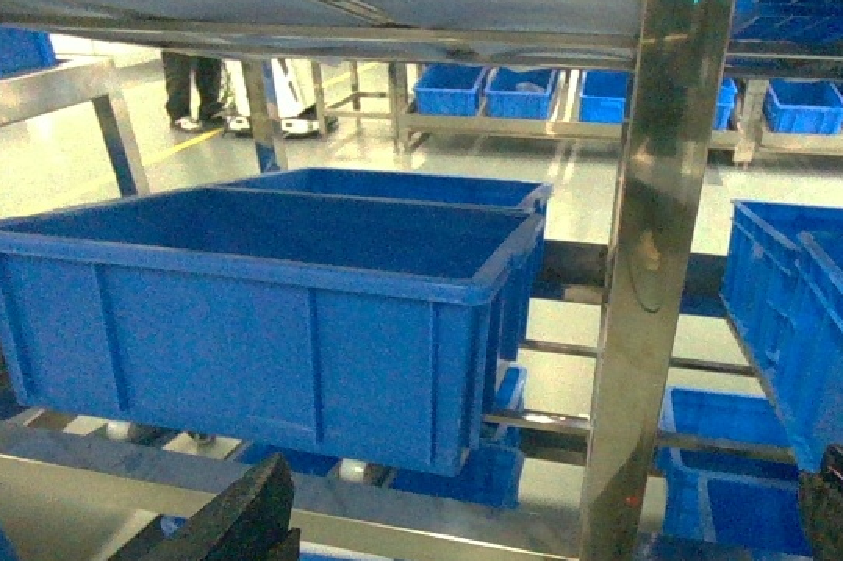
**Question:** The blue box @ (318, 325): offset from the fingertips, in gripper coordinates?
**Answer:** Left 14.9 cm, down 18.4 cm, forward 34.7 cm

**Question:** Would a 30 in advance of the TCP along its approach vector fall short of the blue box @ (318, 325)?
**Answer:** No

